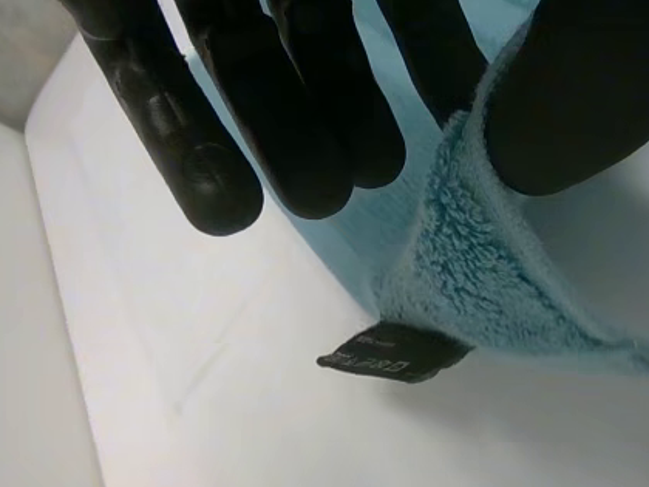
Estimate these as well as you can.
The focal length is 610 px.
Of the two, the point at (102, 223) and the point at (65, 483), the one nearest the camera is the point at (65, 483).
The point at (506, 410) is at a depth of 19 centimeters.
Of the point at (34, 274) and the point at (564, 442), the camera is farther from the point at (34, 274).
